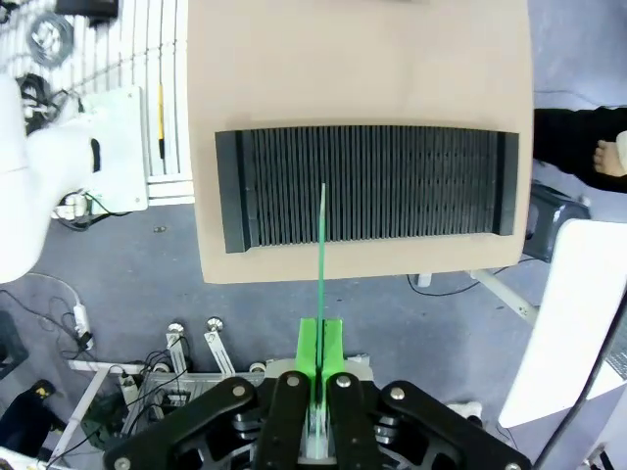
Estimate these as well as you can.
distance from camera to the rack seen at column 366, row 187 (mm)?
Around 528 mm.
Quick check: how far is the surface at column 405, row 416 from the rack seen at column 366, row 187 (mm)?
Around 463 mm.
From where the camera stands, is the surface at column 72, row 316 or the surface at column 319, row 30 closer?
The surface at column 319, row 30.
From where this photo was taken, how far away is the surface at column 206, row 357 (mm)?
Around 1635 mm.
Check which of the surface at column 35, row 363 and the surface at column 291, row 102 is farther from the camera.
The surface at column 35, row 363.
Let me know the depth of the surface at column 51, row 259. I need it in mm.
Around 1412 mm.
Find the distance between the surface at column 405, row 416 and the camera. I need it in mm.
Around 90 mm.
